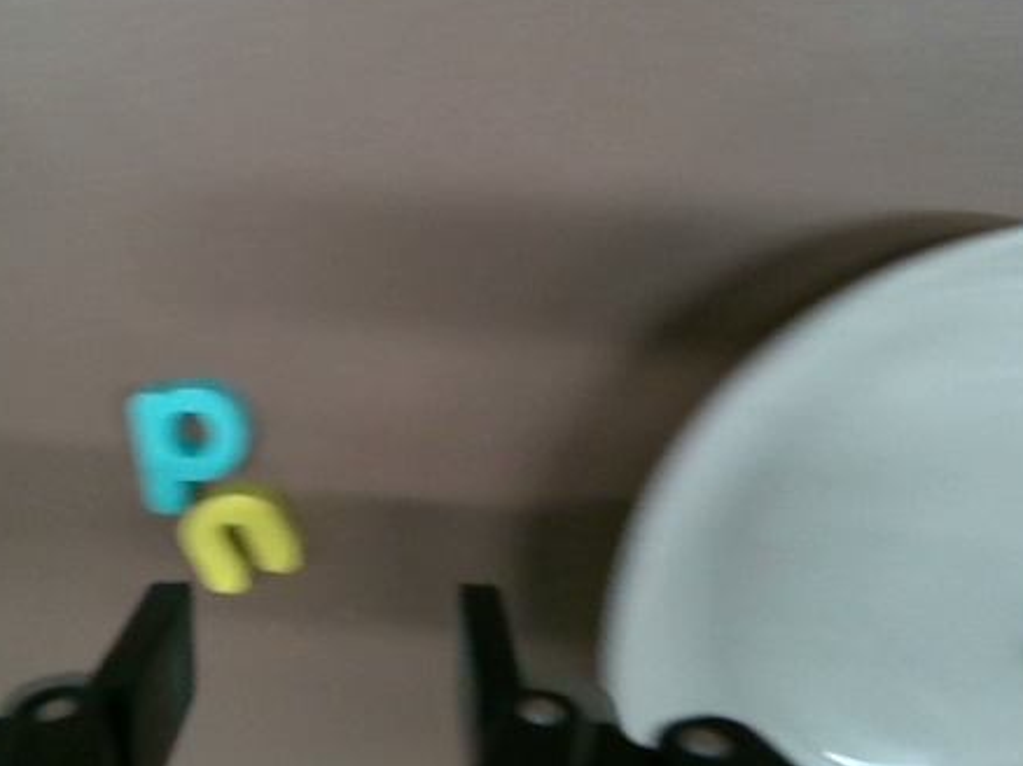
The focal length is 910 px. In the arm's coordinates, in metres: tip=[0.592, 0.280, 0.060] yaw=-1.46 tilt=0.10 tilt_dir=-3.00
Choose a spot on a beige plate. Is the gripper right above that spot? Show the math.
Beige plate: pixel (851, 514)
Where the gripper would land: (342, 492)
Gap right in the image ≈ 0.126 m
Gap up in the image ≈ -0.006 m
Image right, in the arm's axes = (cos(yaw), sin(yaw)) = (cos(-1.46), sin(-1.46)) = (0.111, -0.994)
Image up, in the arm's axes = (-sin(yaw), cos(yaw)) = (0.994, 0.111)
Move = gap right × image right + gap up × image up = 0.126 × (0.111, -0.994) + (-0.006) × (0.994, 0.111) = (0.008, -0.126) m
Target = tip + move = (0.592, 0.280) + (0.008, -0.126) = (0.600, 0.154) m
Length of the move = √(0.008² + (-0.126)²) = 0.126 m
Lined up (within 0.02 m)? 0.126 ≥ 0.02, so no
